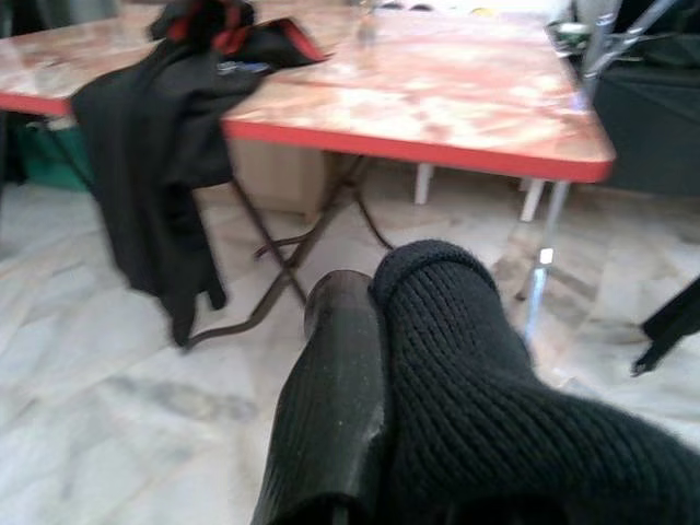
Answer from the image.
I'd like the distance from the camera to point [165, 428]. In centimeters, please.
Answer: I'd say 95.9cm.
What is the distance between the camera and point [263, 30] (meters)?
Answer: Approximately 0.567m.
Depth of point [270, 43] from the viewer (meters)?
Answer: Approximately 0.561m.
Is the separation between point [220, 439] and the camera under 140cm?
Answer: Yes
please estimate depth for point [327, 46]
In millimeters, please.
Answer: The camera is 706mm from point [327, 46].
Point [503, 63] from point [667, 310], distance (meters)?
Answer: Looks like 0.825m.
